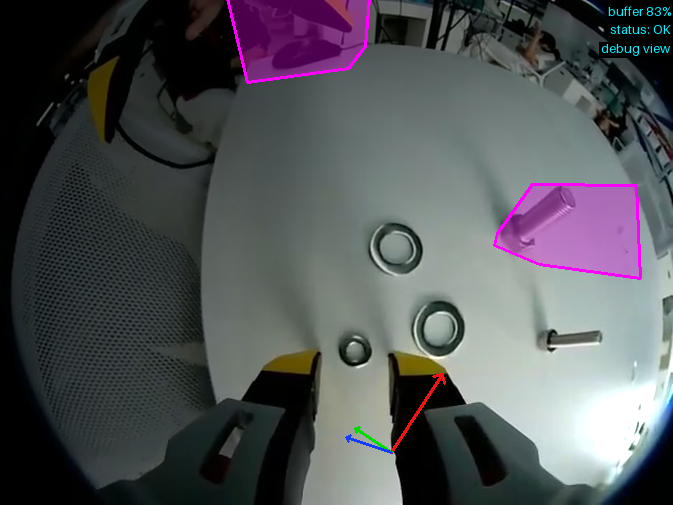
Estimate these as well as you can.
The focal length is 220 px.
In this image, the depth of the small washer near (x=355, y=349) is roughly 12.2 cm.
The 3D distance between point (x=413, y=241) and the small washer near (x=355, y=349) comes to 7.7 cm.
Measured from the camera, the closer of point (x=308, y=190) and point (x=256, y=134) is point (x=308, y=190).
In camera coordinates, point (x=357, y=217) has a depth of 14.9 cm.
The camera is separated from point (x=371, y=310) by 12.9 cm.
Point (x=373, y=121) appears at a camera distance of 18.2 cm.
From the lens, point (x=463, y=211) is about 15.0 cm away.
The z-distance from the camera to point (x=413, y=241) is 14.2 cm.
